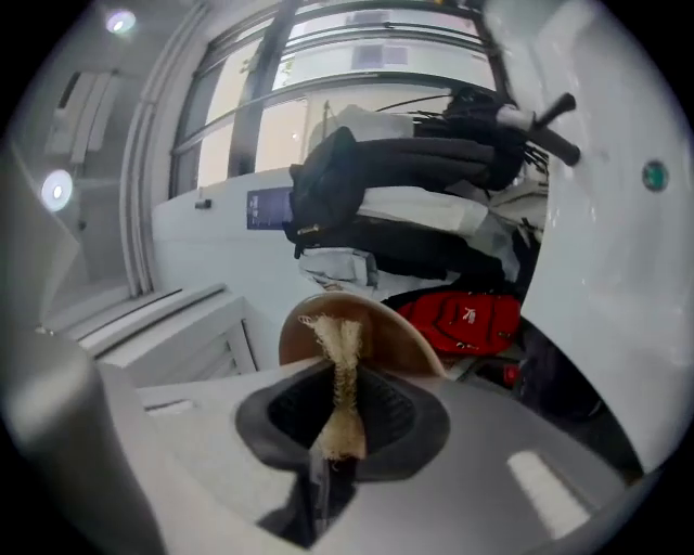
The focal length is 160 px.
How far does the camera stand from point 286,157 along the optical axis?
1364mm

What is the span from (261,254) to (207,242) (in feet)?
2.593

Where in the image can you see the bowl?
(385, 326)

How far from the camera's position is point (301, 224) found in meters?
0.654

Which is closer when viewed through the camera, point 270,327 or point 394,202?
point 394,202

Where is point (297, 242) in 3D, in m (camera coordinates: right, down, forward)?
(-0.268, -0.182, 0.818)

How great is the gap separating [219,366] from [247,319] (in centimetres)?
69.9

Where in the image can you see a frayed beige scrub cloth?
(343, 383)

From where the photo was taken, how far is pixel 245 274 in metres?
1.343

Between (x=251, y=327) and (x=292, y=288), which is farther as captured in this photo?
(x=251, y=327)

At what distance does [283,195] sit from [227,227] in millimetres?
686

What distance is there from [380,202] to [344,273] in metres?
0.349

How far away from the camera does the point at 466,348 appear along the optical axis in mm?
546

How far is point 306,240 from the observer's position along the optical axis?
806mm

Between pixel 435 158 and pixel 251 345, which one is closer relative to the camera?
pixel 435 158

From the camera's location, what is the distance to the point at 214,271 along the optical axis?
4.762 feet

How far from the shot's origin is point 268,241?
118.2cm

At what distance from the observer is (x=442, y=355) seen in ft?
2.093

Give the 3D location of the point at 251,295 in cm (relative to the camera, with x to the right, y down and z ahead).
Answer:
(-92.6, 17.4, 139.8)
